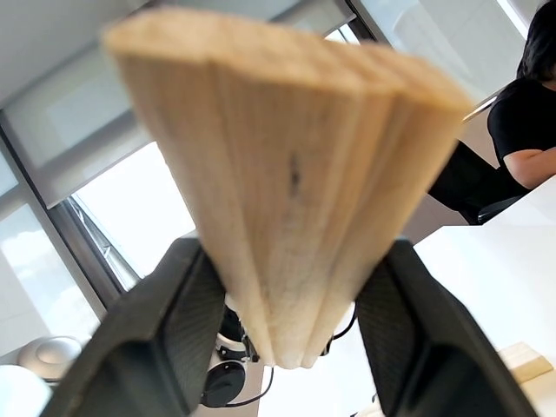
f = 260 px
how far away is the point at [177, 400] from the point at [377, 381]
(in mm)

53

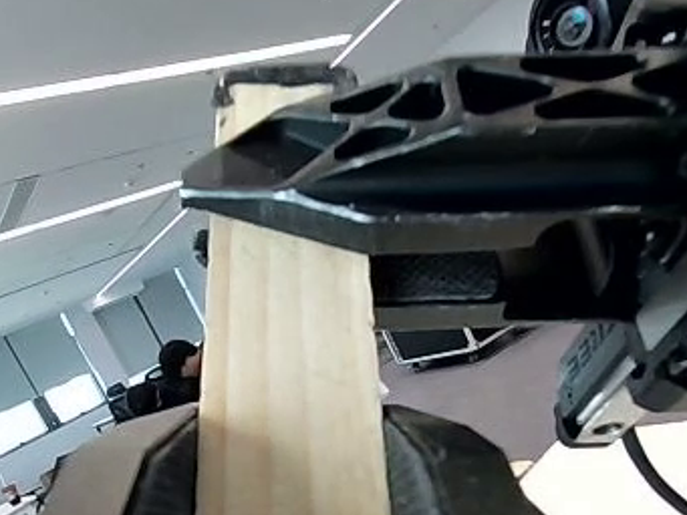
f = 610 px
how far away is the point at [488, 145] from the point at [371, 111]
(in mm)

22

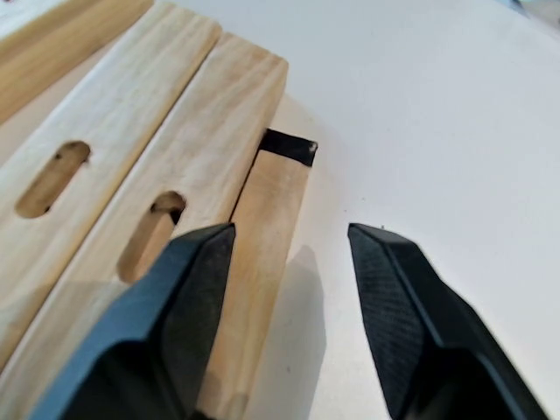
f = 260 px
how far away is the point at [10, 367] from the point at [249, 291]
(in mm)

65

